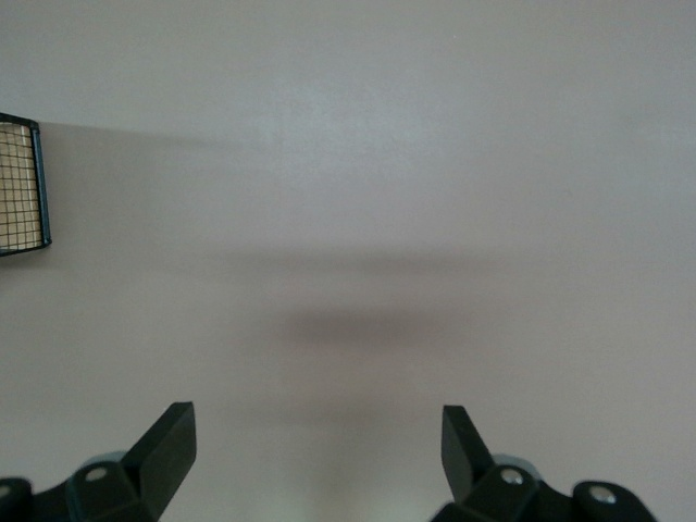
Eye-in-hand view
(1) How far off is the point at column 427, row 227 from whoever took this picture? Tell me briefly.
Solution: It's 54.5cm away.
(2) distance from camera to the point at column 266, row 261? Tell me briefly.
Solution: 55.1cm, roughly.
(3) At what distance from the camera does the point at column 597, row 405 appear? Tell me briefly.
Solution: The camera is 59.4cm from the point at column 597, row 405.
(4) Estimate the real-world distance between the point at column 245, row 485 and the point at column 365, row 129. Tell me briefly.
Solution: It's about 52.9cm.
